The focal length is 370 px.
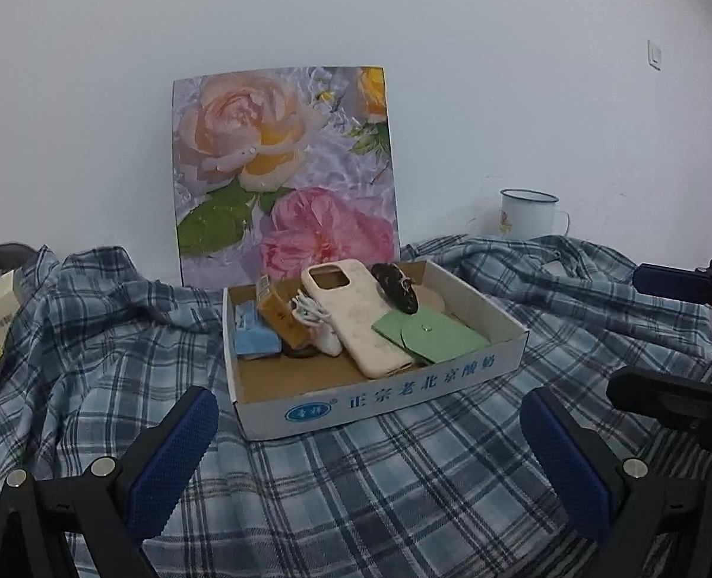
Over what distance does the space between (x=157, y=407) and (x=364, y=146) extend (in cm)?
39.9

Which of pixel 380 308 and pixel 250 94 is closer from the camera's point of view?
pixel 380 308

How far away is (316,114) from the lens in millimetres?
446

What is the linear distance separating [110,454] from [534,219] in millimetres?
626

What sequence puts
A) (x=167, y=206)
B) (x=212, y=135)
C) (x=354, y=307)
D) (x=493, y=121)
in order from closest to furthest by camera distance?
(x=354, y=307), (x=212, y=135), (x=167, y=206), (x=493, y=121)

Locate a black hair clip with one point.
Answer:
[397, 287]

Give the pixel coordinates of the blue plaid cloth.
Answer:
[370,507]

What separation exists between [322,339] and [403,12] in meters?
0.531

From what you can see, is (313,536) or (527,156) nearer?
(313,536)

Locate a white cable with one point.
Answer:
(311, 314)

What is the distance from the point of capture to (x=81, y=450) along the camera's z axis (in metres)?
0.196

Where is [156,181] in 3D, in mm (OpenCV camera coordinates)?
(-293, -155, 460)

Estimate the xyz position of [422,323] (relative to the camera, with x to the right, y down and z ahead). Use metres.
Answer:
(0.061, 0.032, 0.333)

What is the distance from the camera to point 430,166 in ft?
1.960

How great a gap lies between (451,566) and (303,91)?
1.702 feet

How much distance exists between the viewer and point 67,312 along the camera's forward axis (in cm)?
29.4

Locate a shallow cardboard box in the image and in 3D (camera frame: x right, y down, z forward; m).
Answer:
(370, 406), at (0.010, 0.083, 0.249)

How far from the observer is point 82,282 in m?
0.336

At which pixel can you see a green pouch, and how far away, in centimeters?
(430,337), 31.6 centimeters

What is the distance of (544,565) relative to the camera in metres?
0.132

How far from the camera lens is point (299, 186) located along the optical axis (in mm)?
455

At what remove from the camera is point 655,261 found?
38.11 inches

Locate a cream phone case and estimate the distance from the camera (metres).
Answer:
[356,317], 0.332 metres
